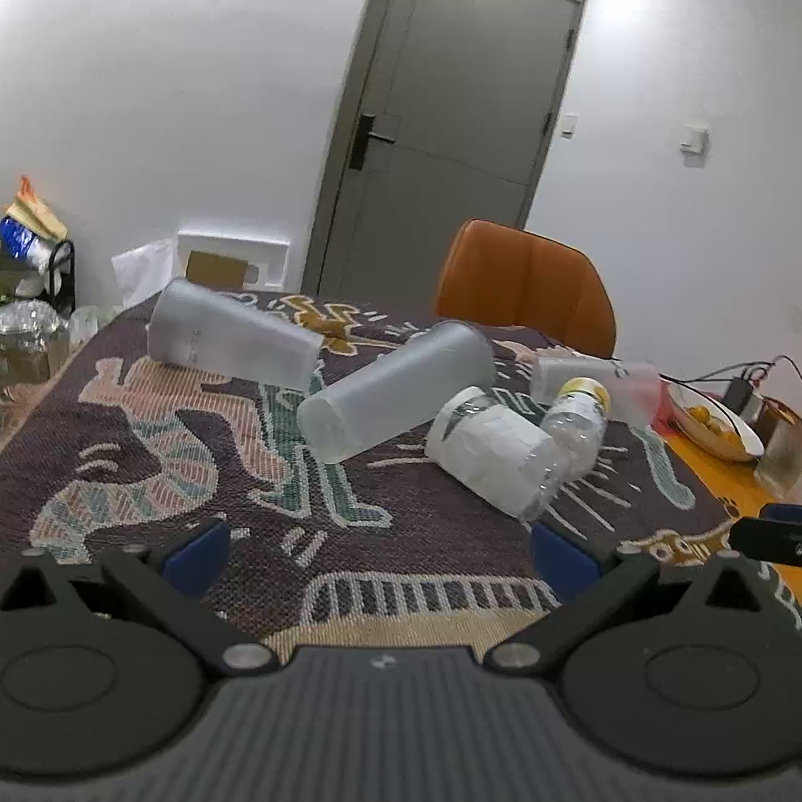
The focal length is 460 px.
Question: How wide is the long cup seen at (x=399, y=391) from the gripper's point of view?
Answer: 6.4 centimeters.

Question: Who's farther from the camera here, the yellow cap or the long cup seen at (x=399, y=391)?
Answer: The yellow cap.

